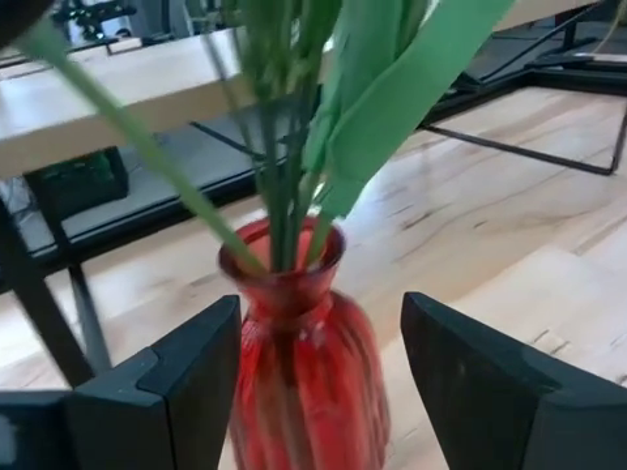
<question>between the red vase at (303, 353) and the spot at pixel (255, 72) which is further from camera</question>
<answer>The red vase at (303, 353).</answer>
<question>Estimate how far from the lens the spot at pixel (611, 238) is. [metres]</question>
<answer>0.288 metres.</answer>
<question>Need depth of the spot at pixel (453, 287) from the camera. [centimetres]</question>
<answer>26.2 centimetres.</answer>
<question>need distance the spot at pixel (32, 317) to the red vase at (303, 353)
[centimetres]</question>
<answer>10.0 centimetres.</answer>
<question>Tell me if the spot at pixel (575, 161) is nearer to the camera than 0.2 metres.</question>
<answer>No.</answer>
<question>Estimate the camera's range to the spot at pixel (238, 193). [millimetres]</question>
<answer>403 millimetres.</answer>
